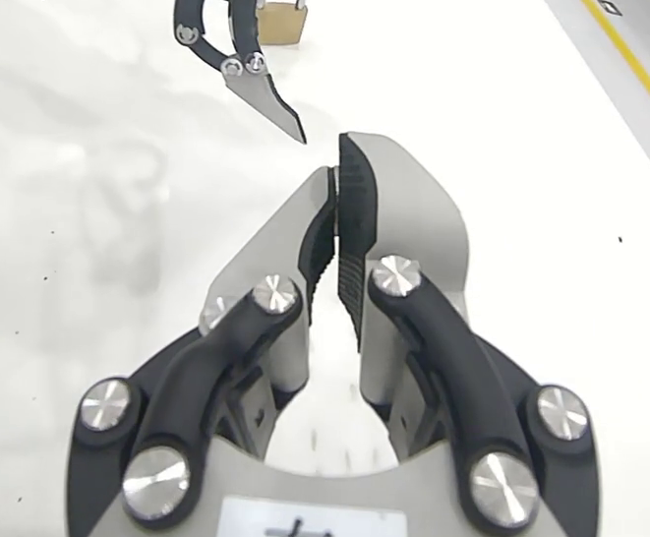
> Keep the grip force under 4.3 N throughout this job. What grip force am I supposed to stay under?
4.3 N
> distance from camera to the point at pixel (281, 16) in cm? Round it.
Somewhere near 32 centimetres.
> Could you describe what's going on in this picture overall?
A robotic gripper with grey jaws and black linkages reaches in from the bottom over a bright white surface. Part of another similar gripper shows at the top, next to a small tan or gold-coloured object. A yellow line on a grey floor is visible in the upper right corner.
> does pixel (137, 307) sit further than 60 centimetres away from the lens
No
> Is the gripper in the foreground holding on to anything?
No, its jaws are nearly closed with no object visible between them.
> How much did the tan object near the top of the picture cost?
The photo can't tell me that.
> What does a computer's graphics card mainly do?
It processes and renders the images shown on the screen.
